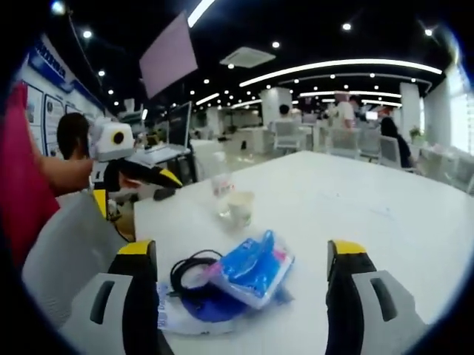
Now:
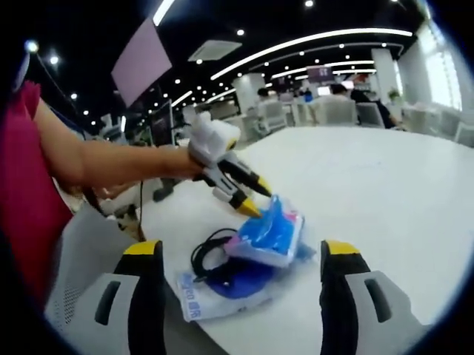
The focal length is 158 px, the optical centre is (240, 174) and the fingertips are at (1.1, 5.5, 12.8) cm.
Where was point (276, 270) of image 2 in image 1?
[248, 307]
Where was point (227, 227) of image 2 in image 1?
[214, 249]
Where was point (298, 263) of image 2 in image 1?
[273, 305]
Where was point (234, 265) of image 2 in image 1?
[209, 291]
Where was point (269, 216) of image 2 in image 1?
[257, 250]
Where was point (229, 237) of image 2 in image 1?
[214, 260]
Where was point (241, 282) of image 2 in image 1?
[212, 308]
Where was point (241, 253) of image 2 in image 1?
[218, 283]
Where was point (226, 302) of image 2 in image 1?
[192, 322]
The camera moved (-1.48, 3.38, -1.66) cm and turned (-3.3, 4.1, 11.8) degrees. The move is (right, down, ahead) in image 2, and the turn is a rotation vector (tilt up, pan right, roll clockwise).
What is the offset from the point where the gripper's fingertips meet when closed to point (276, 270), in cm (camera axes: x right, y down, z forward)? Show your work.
Match in image 1: (248, 307)
Lens distortion: too large to triangulate
Estimated depth ≈ 20.0 cm
Right of the camera ≈ 5.4 cm
Down from the camera ≈ 14.4 cm
Offset = (right, down, depth) − fingertips = (5.4, 14.4, 20.0) − (1.1, 5.5, 12.8) = (4.3, 8.9, 7.2) cm
Between the fingers? no
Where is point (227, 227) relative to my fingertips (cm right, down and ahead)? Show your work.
Match in image 1: (214, 249)
Lens distortion: too large to triangulate
Estimated depth ≈ 33.7 cm
Right of the camera ≈ -2.8 cm
Down from the camera ≈ 11.8 cm
Offset = (right, down, depth) − fingertips = (-2.8, 11.8, 33.7) − (1.1, 5.5, 12.8) = (-3.9, 6.3, 20.9) cm
Between the fingers? no
